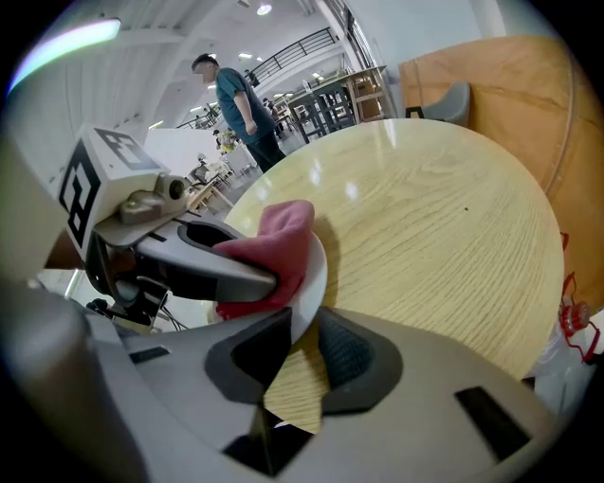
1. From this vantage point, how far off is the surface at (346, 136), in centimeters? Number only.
31.9
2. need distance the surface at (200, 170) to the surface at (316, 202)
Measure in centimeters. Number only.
546.1
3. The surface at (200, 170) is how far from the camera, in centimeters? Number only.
381.5
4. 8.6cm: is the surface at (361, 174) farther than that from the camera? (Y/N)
Y.
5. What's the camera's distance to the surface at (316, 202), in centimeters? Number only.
20.0
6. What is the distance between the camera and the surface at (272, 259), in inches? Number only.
4.9
